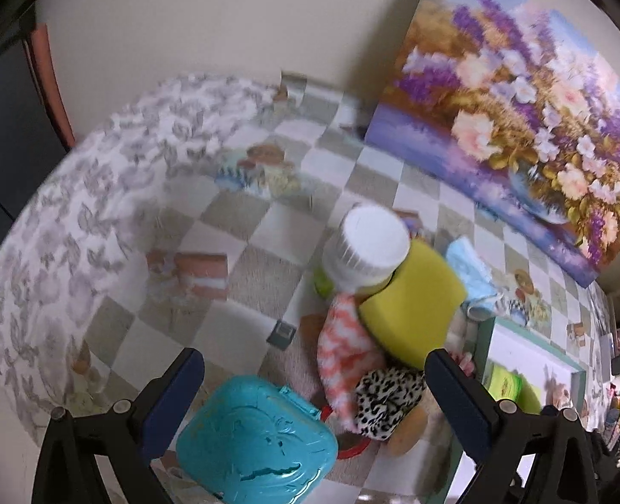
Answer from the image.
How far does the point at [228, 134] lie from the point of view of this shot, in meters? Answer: 0.351 m
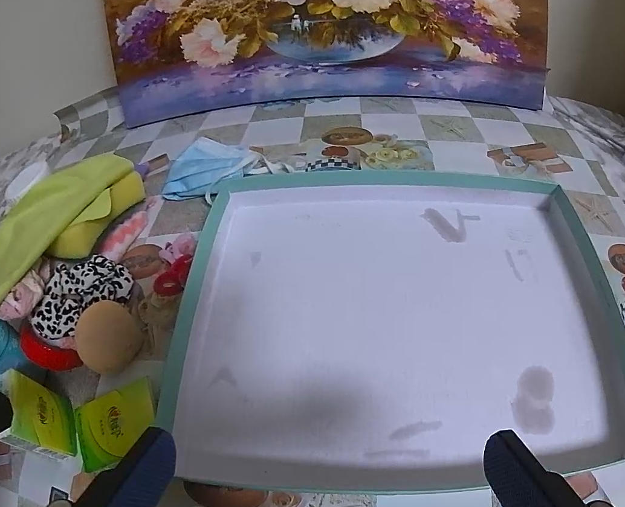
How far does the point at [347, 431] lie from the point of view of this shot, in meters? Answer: 0.190 m
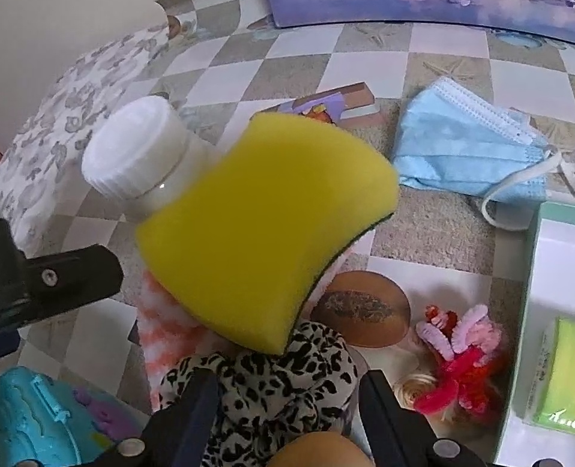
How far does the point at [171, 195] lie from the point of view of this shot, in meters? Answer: 0.153 m
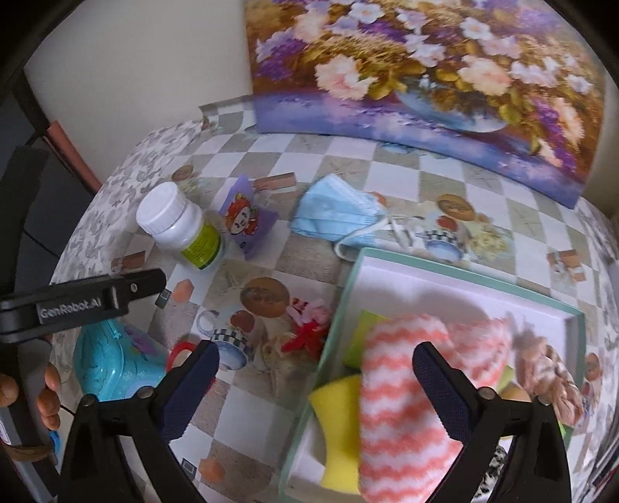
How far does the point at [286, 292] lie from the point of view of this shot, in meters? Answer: 0.227 m
